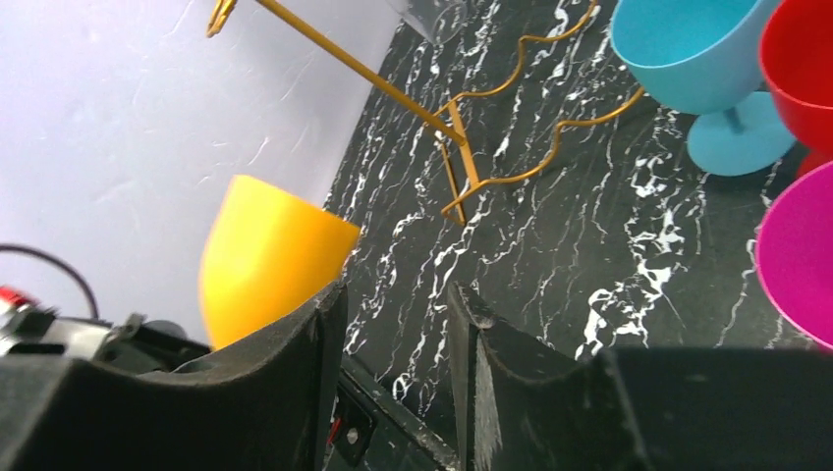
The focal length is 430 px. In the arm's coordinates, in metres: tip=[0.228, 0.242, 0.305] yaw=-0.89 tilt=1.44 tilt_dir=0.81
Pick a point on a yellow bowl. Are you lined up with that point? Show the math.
Yellow bowl: pixel (265, 255)
Spot straight below the gripper: (672, 386)
Gap right in the picture ≈ -0.101 m
Gap up in the picture ≈ 0.050 m
Picture right, in the arm's axes = (cos(yaw), sin(yaw)) = (cos(-0.89), sin(-0.89)) = (0.629, -0.777)
Picture up, in the arm's axes = (-sin(yaw), cos(yaw)) = (0.777, 0.629)
Move = gap right × picture right + gap up × picture up = -0.101 × (0.629, -0.777) + 0.050 × (0.777, 0.629) = (-0.025, 0.110) m
New position = tip + move = (0.228, 0.242) + (-0.025, 0.110) = (0.203, 0.352) m
Distance to move = √((-0.025)² + 0.110²) = 0.113 m
Lined up (within 0.02 m)? 0.113 ≥ 0.02, so no
